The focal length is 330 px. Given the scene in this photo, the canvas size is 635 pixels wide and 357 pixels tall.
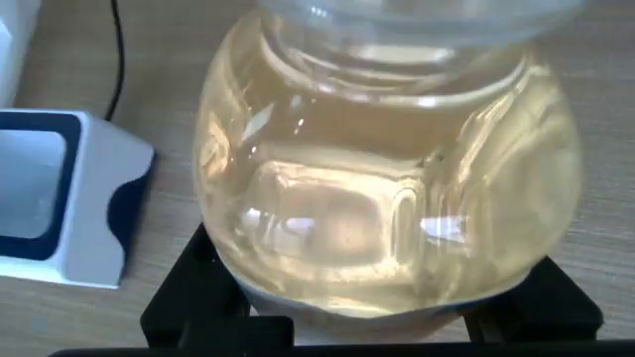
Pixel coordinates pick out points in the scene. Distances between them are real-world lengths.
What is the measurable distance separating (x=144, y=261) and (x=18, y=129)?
0.118 metres

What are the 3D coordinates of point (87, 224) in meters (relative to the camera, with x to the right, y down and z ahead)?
(-0.142, 0.031, 0.203)

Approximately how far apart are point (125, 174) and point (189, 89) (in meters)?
0.093

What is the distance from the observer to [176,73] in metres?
0.288

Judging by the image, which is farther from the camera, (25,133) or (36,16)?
(36,16)

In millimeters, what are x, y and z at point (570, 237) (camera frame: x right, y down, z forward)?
(162, 39, 205)

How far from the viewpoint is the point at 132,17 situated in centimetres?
31.6

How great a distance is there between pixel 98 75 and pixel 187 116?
105 millimetres

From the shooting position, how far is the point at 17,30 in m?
0.285

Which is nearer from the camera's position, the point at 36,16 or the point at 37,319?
the point at 37,319

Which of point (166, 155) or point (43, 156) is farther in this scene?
point (166, 155)

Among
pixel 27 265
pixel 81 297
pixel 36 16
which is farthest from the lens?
pixel 36 16

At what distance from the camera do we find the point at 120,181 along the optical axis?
22.7cm

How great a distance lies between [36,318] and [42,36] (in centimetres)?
26.8

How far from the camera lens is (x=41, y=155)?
20.3 centimetres

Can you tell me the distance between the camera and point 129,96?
0.288 metres

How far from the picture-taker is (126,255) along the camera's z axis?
239mm

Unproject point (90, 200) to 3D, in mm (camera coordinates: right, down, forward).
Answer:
(-141, 16, 204)

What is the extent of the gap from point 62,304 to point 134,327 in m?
0.063

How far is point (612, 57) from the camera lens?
235 millimetres

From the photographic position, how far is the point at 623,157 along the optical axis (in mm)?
214

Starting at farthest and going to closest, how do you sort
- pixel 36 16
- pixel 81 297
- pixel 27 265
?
pixel 36 16 > pixel 81 297 > pixel 27 265
